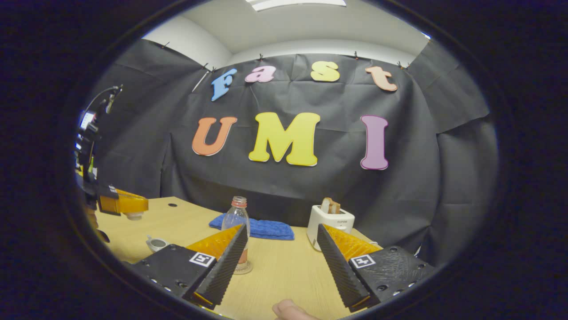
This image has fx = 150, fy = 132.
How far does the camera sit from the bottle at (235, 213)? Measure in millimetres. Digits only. 258
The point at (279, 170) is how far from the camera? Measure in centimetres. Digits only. 71.6
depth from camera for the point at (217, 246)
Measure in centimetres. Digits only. 8.7
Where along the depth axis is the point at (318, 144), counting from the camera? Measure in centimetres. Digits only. 68.2
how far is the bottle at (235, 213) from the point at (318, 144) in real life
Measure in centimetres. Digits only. 54.6
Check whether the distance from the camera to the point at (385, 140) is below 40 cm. No.
